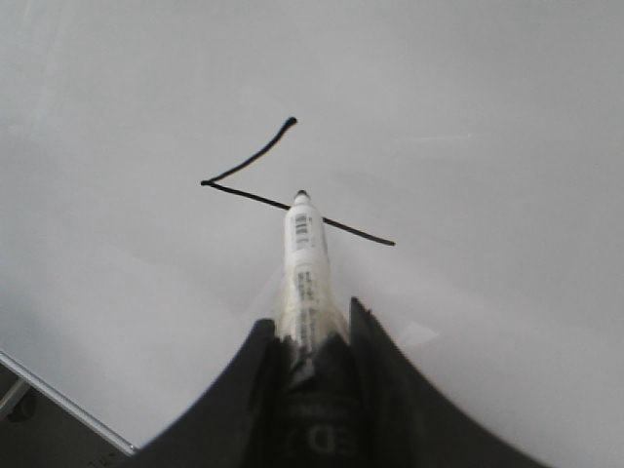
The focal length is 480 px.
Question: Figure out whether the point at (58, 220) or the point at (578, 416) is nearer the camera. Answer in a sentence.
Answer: Weighing the point at (578, 416) against the point at (58, 220) for camera distance, the nearer is the point at (578, 416).

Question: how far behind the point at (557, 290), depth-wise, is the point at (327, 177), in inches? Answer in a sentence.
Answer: Taking the point at (557, 290) as the reference, the point at (327, 177) is farther away by 1.3 inches.

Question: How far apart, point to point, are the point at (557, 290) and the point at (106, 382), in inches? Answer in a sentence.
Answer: The direct distance between the point at (557, 290) and the point at (106, 382) works out to 14.3 inches.

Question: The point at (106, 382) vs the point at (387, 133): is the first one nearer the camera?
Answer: no

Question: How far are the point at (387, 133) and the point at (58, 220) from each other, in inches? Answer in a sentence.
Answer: The straight-line distance between the point at (387, 133) and the point at (58, 220) is 10.5 inches.

